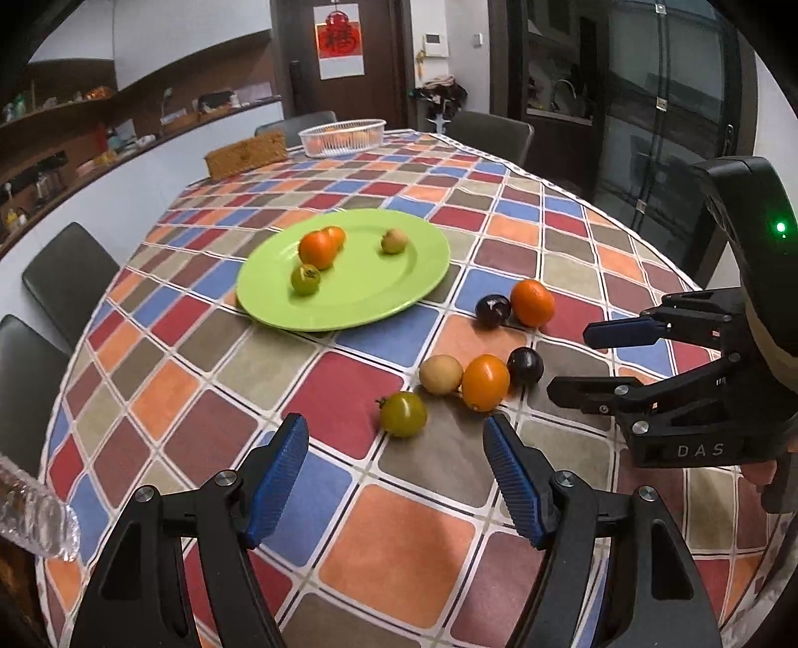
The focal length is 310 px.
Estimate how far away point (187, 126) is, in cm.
120.6
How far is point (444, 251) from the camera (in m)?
0.291
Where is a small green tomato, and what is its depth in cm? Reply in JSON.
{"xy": [403, 414], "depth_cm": 17.3}
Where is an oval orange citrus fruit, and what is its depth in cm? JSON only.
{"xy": [485, 383], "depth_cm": 17.7}
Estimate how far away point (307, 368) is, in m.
0.226
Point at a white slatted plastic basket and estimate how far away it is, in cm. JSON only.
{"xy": [344, 137], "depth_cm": 70.1}
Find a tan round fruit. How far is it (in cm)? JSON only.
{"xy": [440, 375], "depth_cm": 19.0}
